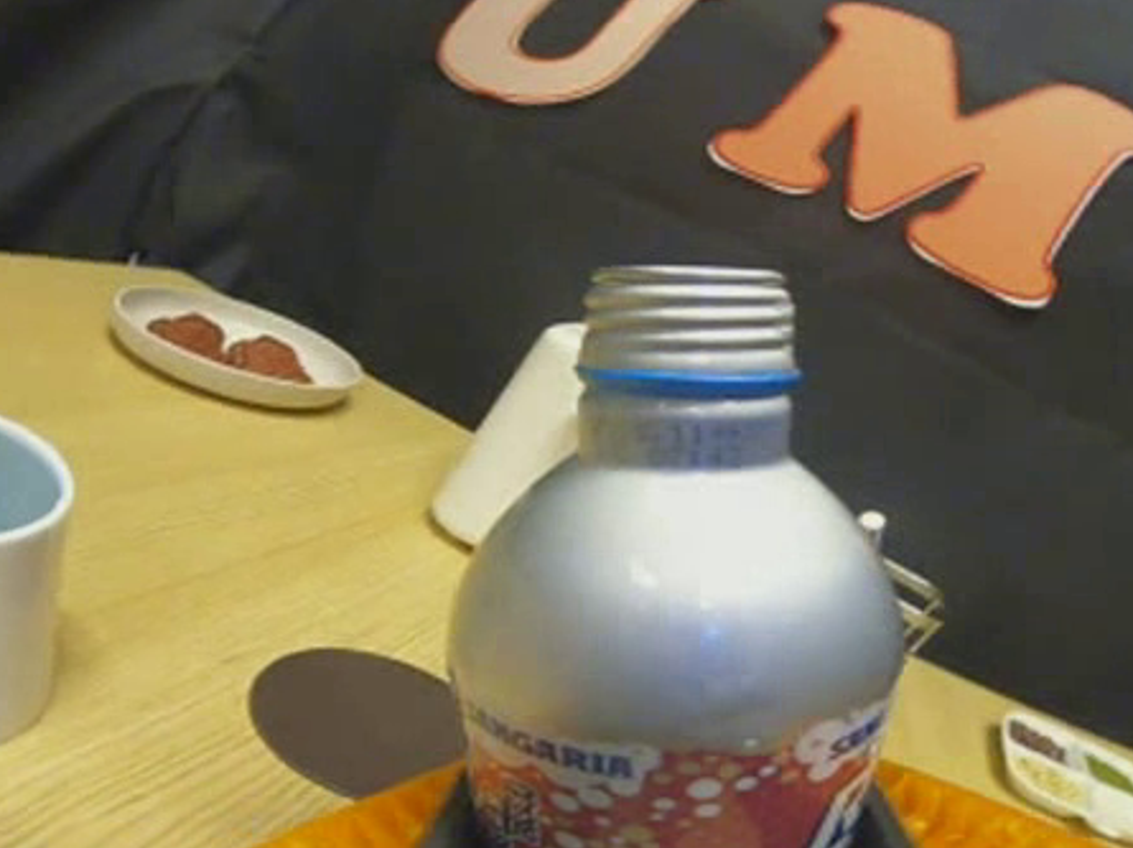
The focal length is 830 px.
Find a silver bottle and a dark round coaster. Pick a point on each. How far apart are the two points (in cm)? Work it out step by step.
Silver bottle: pixel (681, 620), depth ≈ 9.6 cm
Dark round coaster: pixel (352, 714), depth ≈ 27.3 cm
Difference in the image plane ≈ 13.2 cm
Depth difference = 27.3 - 9.6 = 17.7 cm
Straight-line distance = sqrt(difference in the image plane^2 + depth difference^2) = sqrt(13.2^2 + 17.7^2) = 22.1 cm
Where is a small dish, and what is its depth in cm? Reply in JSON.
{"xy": [148, 301], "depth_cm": 52.3}
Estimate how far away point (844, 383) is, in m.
0.688
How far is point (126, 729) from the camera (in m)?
0.202
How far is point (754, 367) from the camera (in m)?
0.102
